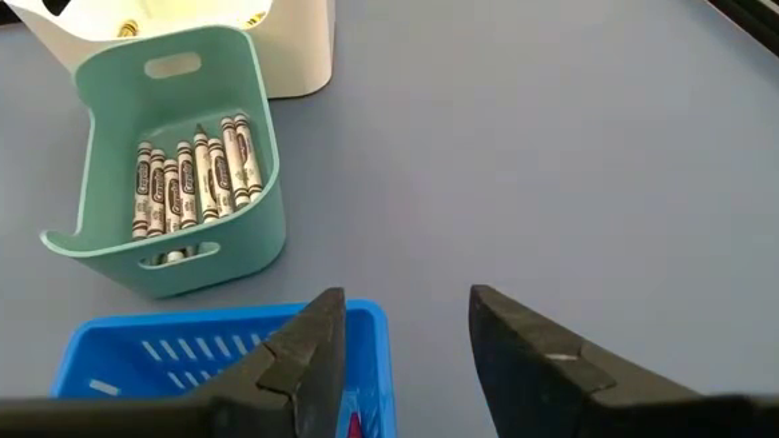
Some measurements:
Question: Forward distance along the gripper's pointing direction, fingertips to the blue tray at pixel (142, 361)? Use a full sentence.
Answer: Looking down the gripper's axis, the fingertips are behind the blue tray at pixel (142, 361) by 45 millimeters.

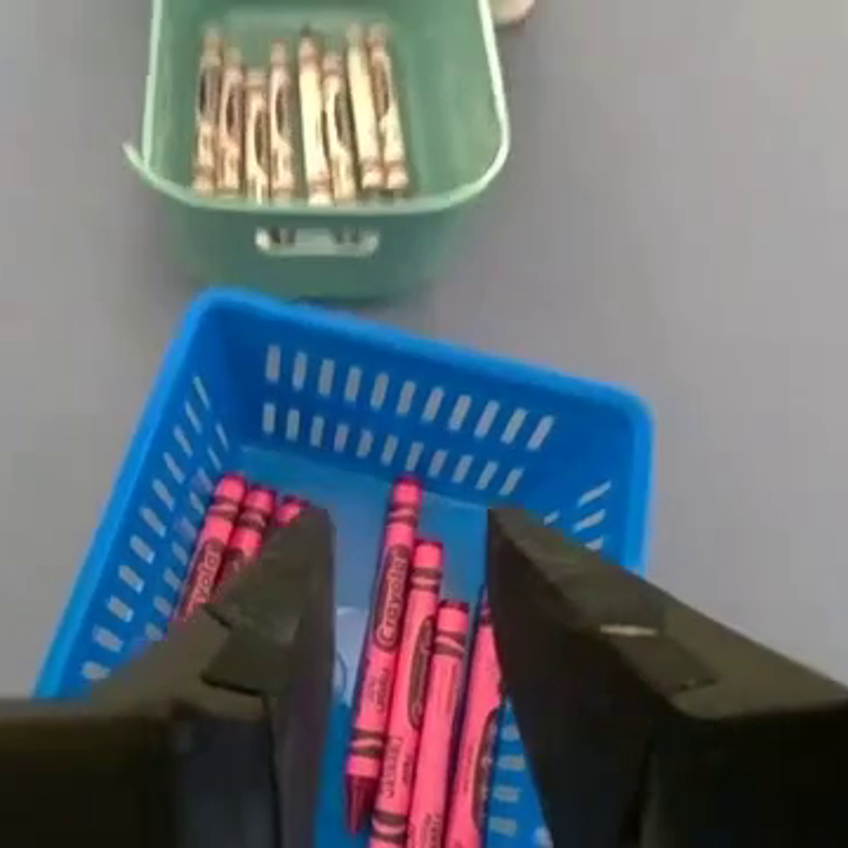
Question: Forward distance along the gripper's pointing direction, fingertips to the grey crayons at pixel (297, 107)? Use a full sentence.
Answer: Looking down the gripper's axis, the fingertips are behind the grey crayons at pixel (297, 107) by 202 millimeters.

